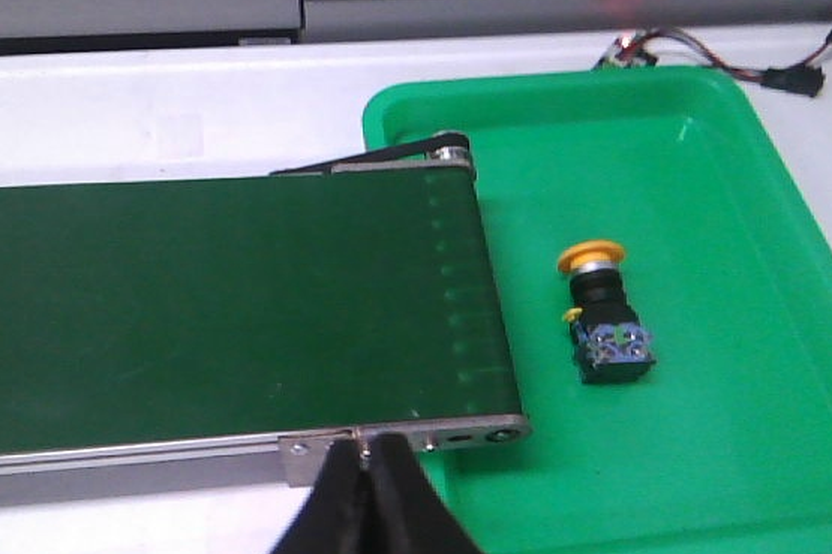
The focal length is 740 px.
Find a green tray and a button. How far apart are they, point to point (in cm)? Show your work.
Green tray: pixel (732, 463), depth ≈ 39.1 cm
Button: pixel (600, 313), depth ≈ 40.5 cm
Gap in the image plane ≈ 10.1 cm
Depth gap = 40.5 - 39.1 = 1.4 cm
Total distance = √(gap in the image plane² + depth gap²) = √(10.1² + 1.4²) = 10.2 cm
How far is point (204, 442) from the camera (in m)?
0.322
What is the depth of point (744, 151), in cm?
48.2
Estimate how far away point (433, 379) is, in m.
0.340
